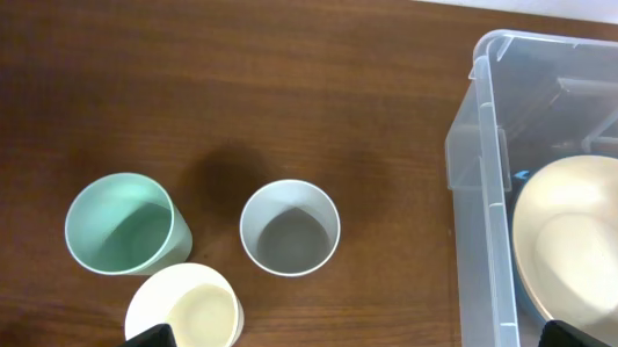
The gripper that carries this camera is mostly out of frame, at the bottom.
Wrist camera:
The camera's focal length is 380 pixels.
Q: lateral offset of the teal cup from the end effector's fingertips. I need it in centimeters. No need to be exact. Reply in plain English. The arm's lateral step to align the jaws with the teal cup is 22 centimeters to the left.
Robot self-check: advance 10 centimeters in gripper direction; still short of the teal cup? Write 1 for yes and 0 for no. 1
